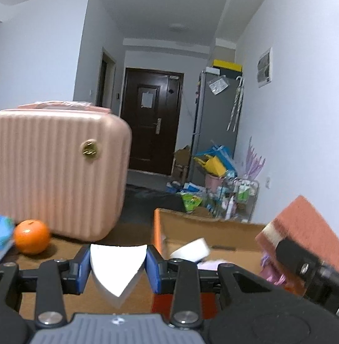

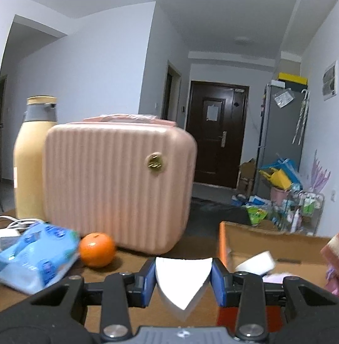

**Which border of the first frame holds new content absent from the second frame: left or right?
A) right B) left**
A) right

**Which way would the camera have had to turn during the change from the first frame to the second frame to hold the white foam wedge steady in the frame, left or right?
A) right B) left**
A) right

